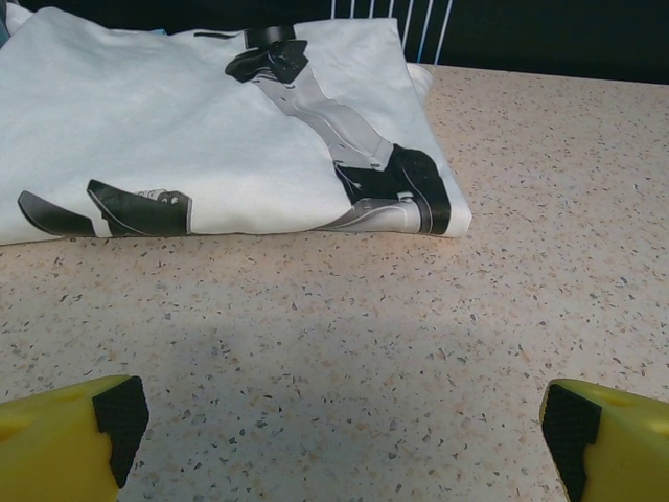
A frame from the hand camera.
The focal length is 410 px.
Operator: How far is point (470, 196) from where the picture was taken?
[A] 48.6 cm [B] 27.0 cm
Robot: B
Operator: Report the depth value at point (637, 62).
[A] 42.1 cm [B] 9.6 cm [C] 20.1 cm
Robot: A
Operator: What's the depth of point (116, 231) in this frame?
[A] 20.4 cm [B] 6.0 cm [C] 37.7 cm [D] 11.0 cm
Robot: A
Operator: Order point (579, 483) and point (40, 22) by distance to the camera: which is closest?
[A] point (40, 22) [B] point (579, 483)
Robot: B
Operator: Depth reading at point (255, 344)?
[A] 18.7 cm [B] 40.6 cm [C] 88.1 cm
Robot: A
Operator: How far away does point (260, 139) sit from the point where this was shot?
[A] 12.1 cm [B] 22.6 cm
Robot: B
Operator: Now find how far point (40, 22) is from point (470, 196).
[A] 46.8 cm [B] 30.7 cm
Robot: B
